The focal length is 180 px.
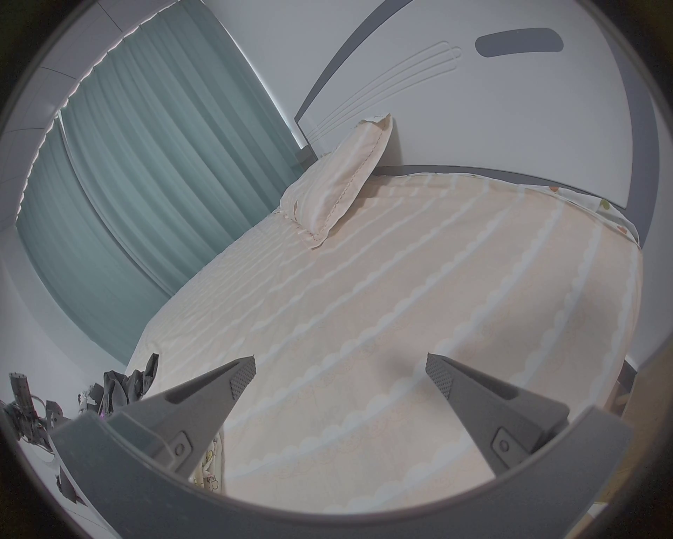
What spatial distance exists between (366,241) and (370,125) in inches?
14.94

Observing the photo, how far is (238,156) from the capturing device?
1190 mm

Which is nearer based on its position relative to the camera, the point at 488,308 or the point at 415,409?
the point at 415,409

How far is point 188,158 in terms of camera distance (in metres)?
1.012

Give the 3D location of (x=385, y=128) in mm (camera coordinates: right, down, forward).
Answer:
(141, -402, 426)

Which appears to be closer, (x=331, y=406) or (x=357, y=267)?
(x=331, y=406)

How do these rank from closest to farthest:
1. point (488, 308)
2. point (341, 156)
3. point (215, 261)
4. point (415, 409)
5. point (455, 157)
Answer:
point (415, 409) → point (488, 308) → point (455, 157) → point (341, 156) → point (215, 261)

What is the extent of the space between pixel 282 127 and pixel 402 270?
1.583m

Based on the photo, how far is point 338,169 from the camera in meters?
0.471

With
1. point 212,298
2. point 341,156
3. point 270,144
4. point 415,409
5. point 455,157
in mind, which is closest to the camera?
point 415,409

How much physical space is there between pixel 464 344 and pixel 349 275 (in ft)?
0.673

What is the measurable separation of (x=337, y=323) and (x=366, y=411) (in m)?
0.123

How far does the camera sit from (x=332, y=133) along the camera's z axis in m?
0.728

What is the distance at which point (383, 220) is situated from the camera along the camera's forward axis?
392mm

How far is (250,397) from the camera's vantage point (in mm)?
221

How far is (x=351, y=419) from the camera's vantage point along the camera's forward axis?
0.500 feet

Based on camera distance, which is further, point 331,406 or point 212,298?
point 212,298

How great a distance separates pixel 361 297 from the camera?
26.8cm

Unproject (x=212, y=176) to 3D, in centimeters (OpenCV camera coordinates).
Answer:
(-97.8, -73.6, 115.8)

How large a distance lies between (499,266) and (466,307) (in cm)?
7.8

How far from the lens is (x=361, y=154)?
1.495ft

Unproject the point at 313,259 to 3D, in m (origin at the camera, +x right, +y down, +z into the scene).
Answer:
(-0.051, -0.025, 0.412)

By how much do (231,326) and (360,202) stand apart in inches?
18.90
